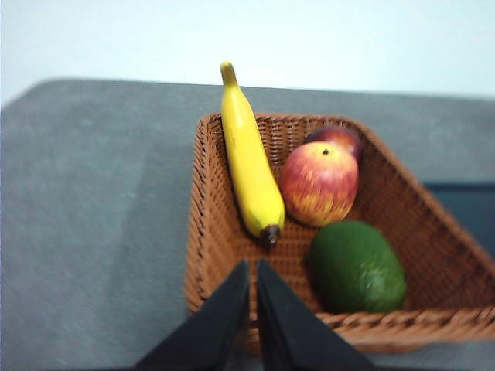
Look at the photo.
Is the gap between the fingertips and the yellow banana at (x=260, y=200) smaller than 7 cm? no
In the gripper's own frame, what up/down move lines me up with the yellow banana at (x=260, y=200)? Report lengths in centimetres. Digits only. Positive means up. -4.1
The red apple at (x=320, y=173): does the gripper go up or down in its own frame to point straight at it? down
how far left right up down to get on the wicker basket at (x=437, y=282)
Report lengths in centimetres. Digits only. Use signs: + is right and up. (12.9, -8.0)
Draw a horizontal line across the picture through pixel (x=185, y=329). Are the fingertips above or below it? above
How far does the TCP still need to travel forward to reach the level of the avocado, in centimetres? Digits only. 8.7
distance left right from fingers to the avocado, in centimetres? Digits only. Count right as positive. 6.3
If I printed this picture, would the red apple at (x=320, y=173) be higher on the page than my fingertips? yes
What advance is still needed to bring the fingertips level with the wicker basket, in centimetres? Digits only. 10.5
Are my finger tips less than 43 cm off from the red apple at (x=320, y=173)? yes
